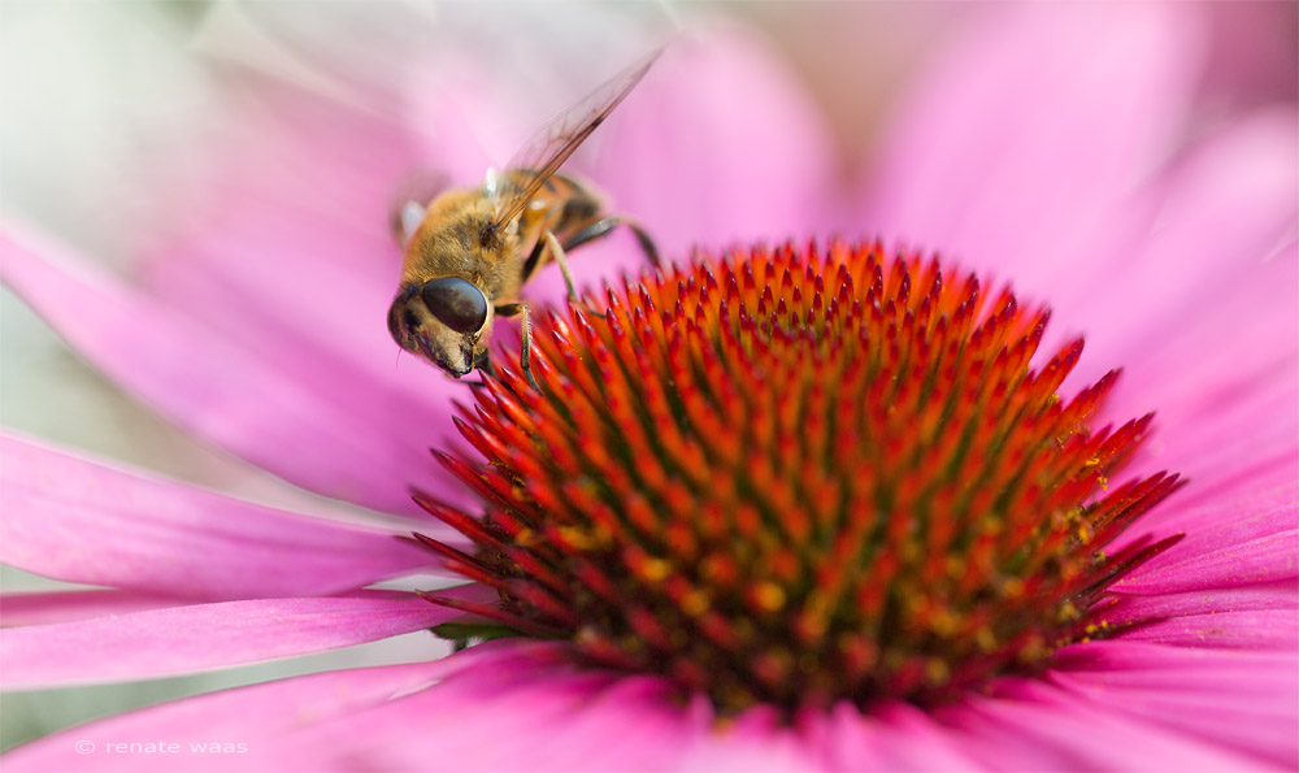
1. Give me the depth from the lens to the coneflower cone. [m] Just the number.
0.060
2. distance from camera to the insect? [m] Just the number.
0.072
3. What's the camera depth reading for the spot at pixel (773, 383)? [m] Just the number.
0.062
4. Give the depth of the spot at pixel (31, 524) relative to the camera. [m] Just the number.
0.064
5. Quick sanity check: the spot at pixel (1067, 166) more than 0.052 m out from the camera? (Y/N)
Y
